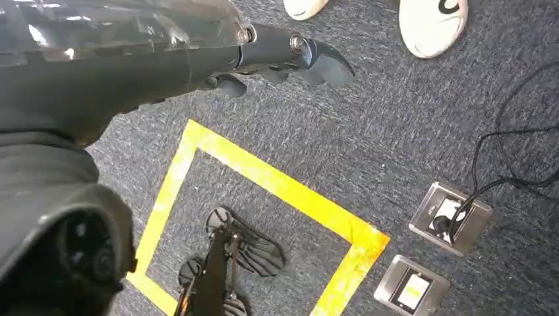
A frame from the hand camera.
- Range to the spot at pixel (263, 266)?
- Somewhere near 64.6 cm.
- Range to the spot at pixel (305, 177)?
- Somewhere near 61.2 cm.
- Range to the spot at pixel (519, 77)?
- Somewhere near 46.4 cm.
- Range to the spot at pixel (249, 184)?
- Somewhere near 65.3 cm.
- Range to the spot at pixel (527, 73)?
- Somewhere near 46.0 cm.
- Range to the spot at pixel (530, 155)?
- Somewhere near 46.4 cm.
